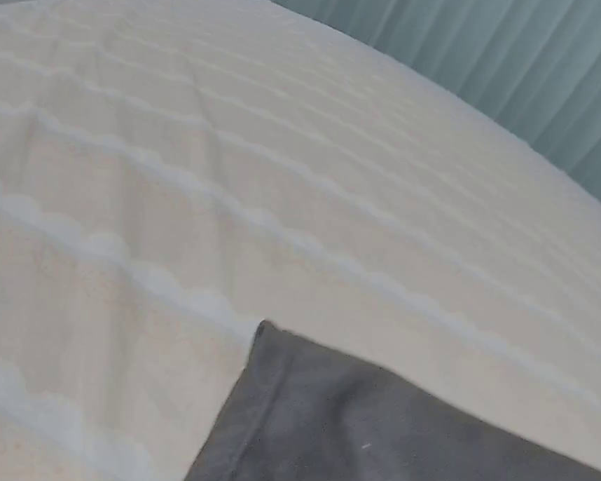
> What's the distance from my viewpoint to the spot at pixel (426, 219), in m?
Approximately 0.308 m
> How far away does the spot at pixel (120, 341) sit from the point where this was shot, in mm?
Approximately 131 mm
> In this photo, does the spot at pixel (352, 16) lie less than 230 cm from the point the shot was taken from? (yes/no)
Yes
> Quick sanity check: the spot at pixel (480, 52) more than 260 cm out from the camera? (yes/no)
No
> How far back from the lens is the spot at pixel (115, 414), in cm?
Approximately 10.9 cm
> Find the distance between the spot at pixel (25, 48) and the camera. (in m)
Approximately 0.303 m
